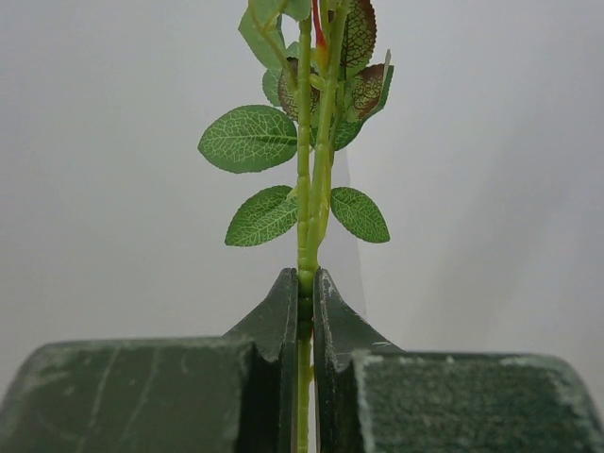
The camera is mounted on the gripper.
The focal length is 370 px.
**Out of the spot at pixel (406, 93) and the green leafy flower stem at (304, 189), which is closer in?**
green leafy flower stem at (304, 189)

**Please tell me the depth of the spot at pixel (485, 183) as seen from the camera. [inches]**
16.5

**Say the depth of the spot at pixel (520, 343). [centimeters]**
40.3

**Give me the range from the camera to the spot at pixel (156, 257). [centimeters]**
45.4

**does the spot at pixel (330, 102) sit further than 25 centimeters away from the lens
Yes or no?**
No.

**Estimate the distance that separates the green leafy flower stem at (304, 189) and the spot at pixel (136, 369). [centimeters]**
10.0

